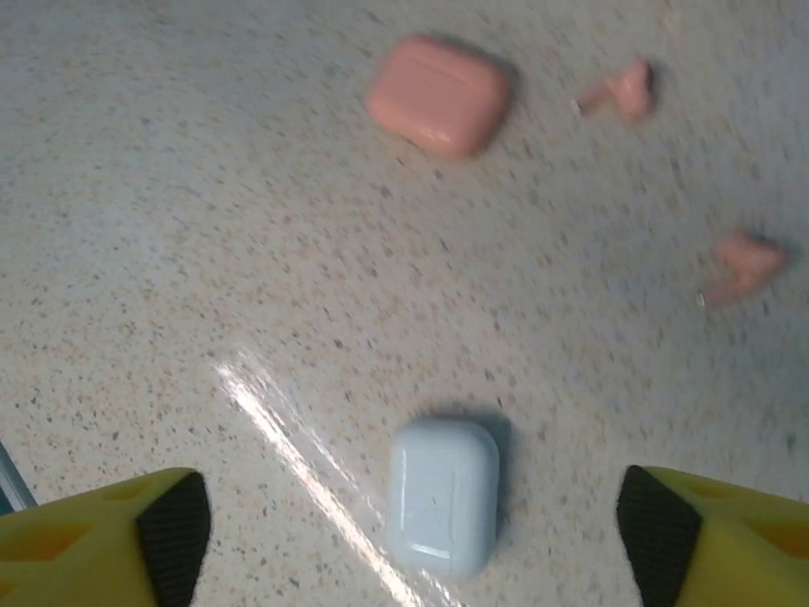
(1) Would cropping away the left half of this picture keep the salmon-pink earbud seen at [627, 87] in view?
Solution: Yes.
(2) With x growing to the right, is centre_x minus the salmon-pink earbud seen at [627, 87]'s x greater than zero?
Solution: No.
